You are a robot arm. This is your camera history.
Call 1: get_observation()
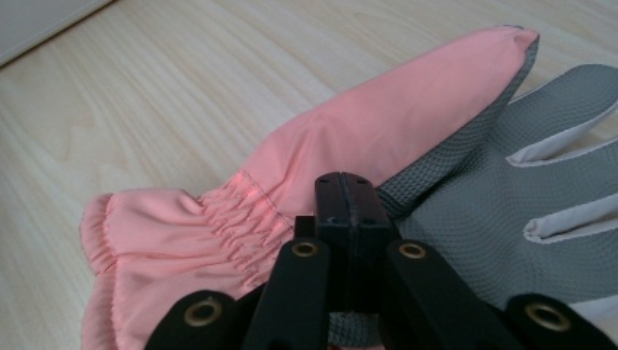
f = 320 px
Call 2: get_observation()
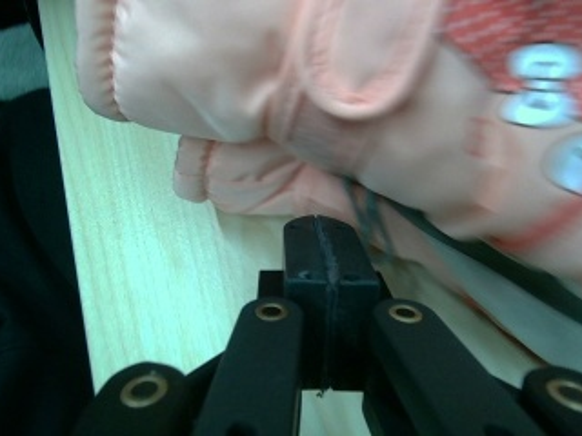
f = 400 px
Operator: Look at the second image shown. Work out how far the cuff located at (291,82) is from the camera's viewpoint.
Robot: 7.9 centimetres
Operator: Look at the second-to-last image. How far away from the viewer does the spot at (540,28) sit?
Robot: 17.8 centimetres
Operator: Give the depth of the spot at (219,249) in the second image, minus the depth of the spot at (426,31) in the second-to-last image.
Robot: -4.2 centimetres
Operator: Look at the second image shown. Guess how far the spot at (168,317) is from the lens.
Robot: 13.5 centimetres
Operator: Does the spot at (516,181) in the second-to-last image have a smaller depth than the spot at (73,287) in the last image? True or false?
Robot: true
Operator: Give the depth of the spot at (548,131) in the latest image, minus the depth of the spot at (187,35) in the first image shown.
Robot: -13.3 centimetres
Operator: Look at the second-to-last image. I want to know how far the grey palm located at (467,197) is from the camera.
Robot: 10.5 centimetres
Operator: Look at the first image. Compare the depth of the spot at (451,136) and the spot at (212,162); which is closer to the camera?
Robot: the spot at (451,136)
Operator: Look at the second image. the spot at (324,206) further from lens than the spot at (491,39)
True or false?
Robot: true
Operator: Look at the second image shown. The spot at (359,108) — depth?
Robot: 7.5 centimetres
